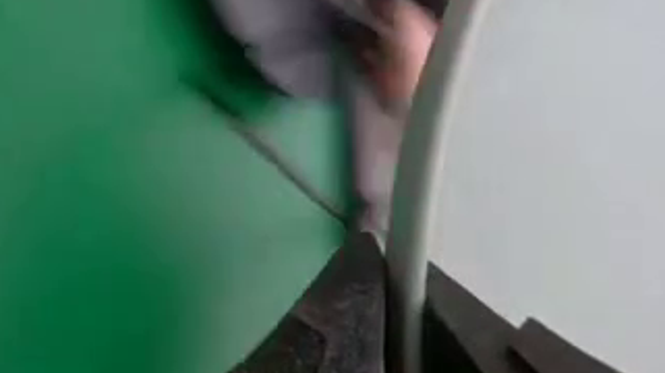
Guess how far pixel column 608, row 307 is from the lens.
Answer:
15.8 cm
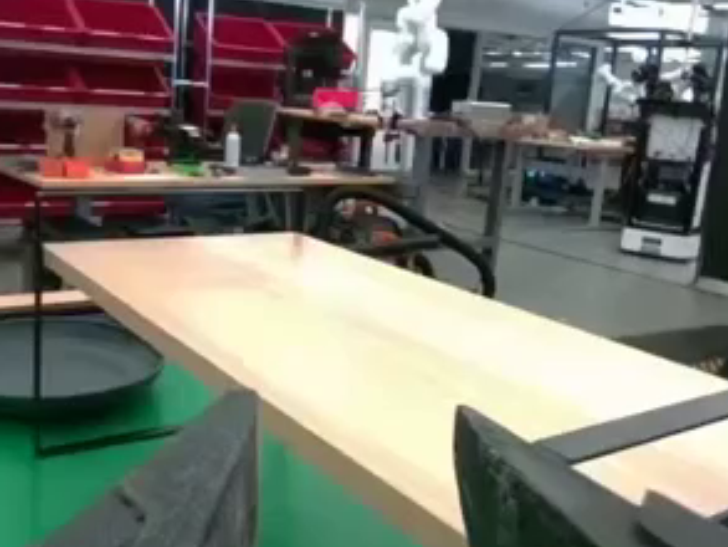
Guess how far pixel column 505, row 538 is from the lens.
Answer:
8.8 cm
